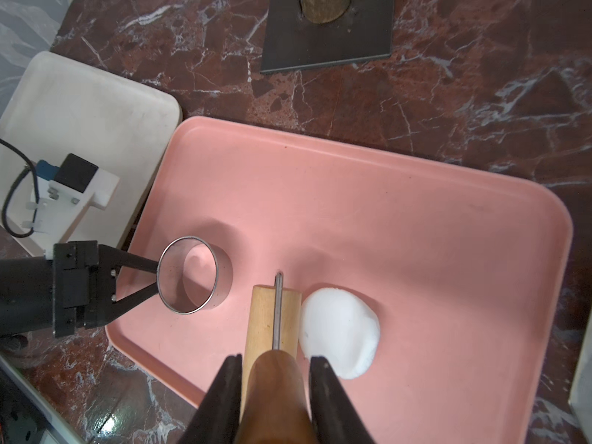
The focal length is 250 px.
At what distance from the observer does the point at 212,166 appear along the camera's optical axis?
28.8cm

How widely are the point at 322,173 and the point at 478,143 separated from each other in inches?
5.34

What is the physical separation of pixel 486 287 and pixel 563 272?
0.146 feet

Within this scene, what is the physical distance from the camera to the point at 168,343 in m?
0.260

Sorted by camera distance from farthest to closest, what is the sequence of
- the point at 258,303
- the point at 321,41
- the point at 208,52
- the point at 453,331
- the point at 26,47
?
the point at 26,47 > the point at 208,52 > the point at 321,41 > the point at 453,331 > the point at 258,303

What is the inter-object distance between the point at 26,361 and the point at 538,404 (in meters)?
0.554

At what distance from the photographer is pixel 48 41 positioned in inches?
18.23

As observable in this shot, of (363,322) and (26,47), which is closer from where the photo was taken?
(363,322)

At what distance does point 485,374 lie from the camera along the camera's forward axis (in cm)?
19.9

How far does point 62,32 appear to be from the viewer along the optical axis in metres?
0.422

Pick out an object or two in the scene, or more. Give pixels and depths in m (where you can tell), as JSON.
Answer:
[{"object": "dough", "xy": [340, 330], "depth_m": 0.216}, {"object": "rolling pin", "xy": [261, 319], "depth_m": 0.181}, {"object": "pink tray", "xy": [389, 192], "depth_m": 0.238}, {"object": "ring cutter", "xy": [224, 283]}]

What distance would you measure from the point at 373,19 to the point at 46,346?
54.6 centimetres

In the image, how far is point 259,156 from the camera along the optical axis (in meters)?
0.276

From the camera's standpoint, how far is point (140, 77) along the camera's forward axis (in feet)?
1.149

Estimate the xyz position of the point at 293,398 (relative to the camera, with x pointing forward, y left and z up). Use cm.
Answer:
(6.9, 0.1, -4.6)

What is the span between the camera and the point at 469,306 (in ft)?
0.685

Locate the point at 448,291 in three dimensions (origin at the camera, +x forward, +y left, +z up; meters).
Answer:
(0.214, -0.123, -0.053)

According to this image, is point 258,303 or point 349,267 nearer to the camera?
point 258,303
